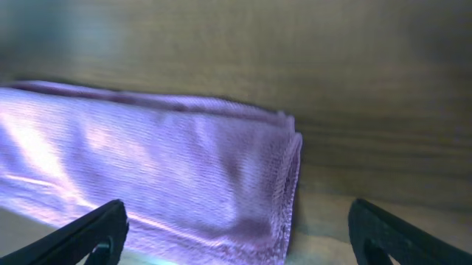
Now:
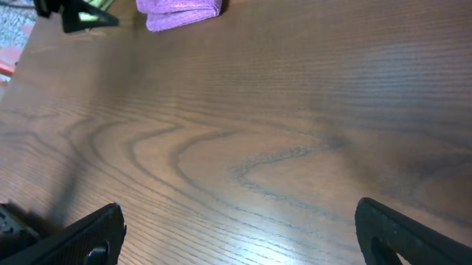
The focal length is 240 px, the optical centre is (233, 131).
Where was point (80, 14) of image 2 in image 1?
out of view
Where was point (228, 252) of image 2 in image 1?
out of view
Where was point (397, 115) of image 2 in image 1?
out of view
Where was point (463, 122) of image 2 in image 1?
out of view
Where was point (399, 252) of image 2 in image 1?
on the gripper
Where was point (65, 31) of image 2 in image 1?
out of view
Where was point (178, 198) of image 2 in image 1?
out of view
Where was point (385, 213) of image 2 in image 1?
on the gripper
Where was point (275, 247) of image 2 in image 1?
out of view
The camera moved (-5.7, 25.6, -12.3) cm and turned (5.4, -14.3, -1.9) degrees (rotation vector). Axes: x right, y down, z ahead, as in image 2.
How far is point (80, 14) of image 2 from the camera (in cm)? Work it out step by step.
Match in image 1: out of view, so can't triangulate
Estimated depth: about 37.3 cm
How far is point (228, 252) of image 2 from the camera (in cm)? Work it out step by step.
Match in image 1: out of view, so can't triangulate
Estimated depth: about 22.9 cm
